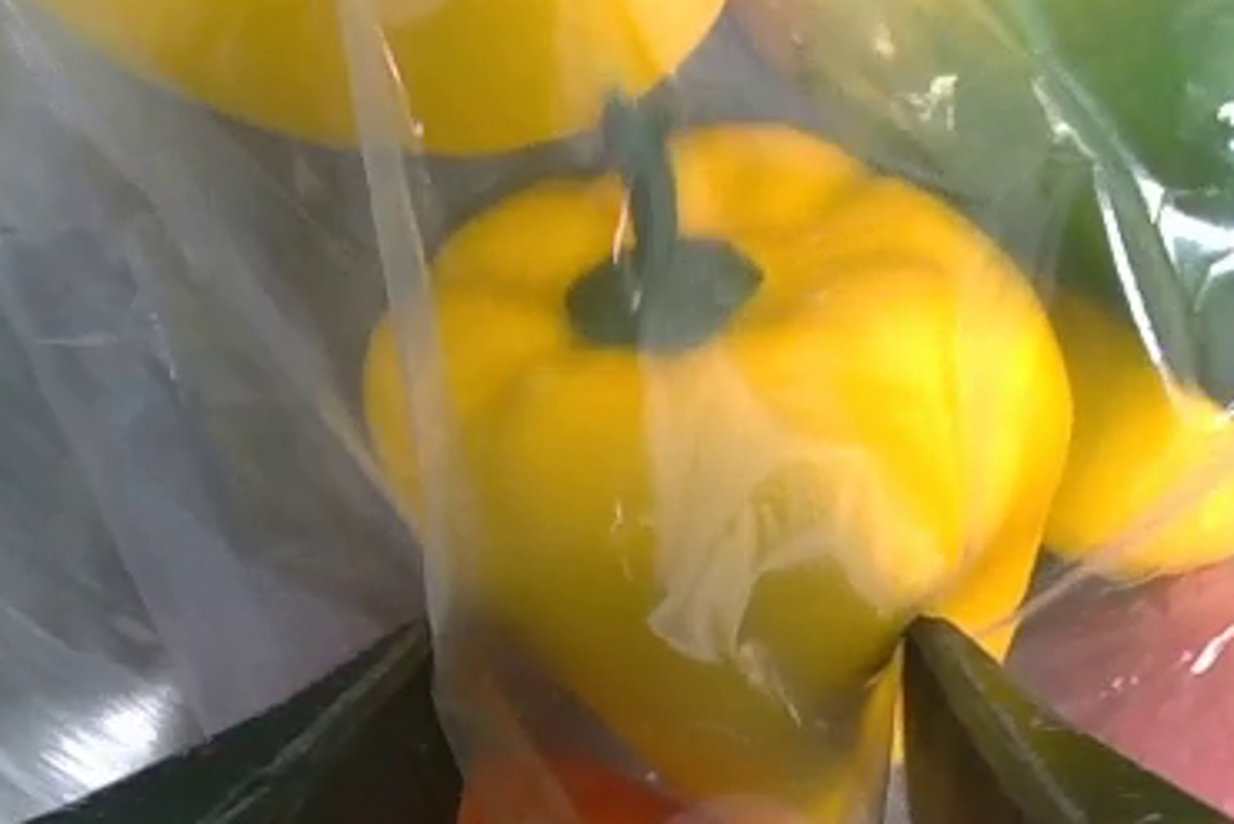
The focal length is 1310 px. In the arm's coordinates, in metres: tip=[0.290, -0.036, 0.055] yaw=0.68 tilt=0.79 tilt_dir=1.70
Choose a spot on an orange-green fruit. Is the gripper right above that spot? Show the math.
Orange-green fruit: at (1178, 485)
Spot straight below the gripper: (687, 640)
Error right in the picture ≈ 0.059 m
Error up in the picture ≈ 0.015 m
Picture right, in the arm's axes = (cos(yaw), sin(yaw)) = (cos(0.68), sin(0.68)) = (0.778, 0.629)
Picture up, in the arm's axes = (-sin(yaw), cos(yaw)) = (-0.629, 0.778)
Move = error right · picture right + error up · picture up = 0.059 · (0.778, 0.629) + 0.015 · (-0.629, 0.778) = (0.036, 0.049) m
New position = tip + move = (0.290, -0.036) + (0.036, 0.049) = (0.326, 0.013) m
Length of the move = √(0.036² + 0.049²) = 0.061 m
Lined up (within 0.02 m)? 0.061 ≥ 0.02, so no
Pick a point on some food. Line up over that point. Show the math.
Food: at (712, 492)
Spot straight below the gripper: (687, 640)
Error right in the picture ≈ -0.006 m
Error up in the picture ≈ 0.021 m
Picture right, in the arm's axes = (cos(yaw), sin(yaw)) = (cos(0.68), sin(0.68)) = (0.778, 0.629)
Picture up, in the arm's axes = (-sin(yaw), cos(yaw)) = (-0.629, 0.778)
Move = error right · picture right + error up · picture up = -0.006 · (0.778, 0.629) + 0.021 · (-0.629, 0.778) = (-0.018, 0.013) m
New position = tip + move = (0.290, -0.036) + (-0.018, 0.013) = (0.272, -0.023) m
Length of the move = √((-0.018)² + 0.013²) = 0.022 m
Lined up to begin with (within 0.02 m)? 0.022 ≥ 0.02, so no
